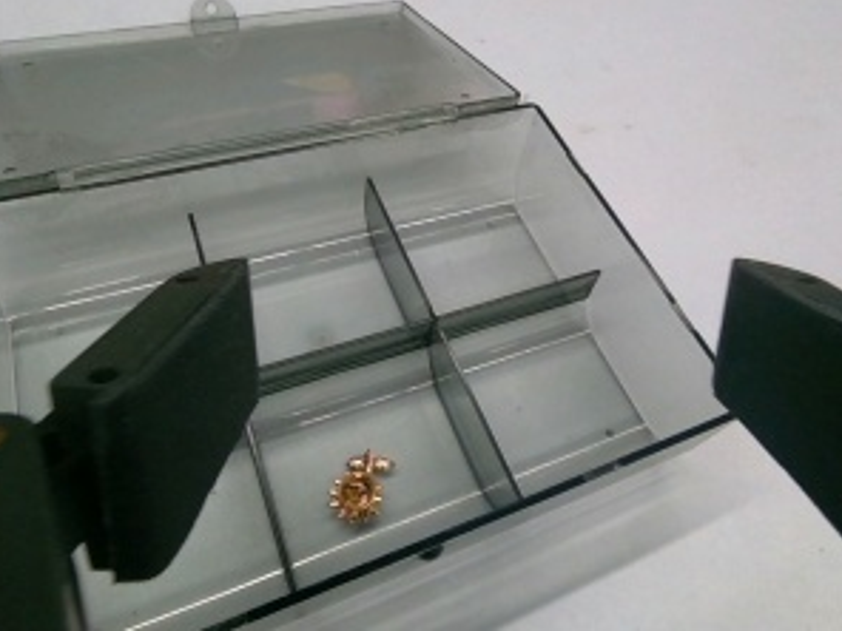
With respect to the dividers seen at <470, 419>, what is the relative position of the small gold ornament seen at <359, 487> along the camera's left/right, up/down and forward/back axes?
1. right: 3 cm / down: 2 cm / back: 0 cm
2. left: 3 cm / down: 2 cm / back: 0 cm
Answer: 2
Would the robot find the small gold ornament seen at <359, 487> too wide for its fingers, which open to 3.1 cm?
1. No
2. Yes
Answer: 1
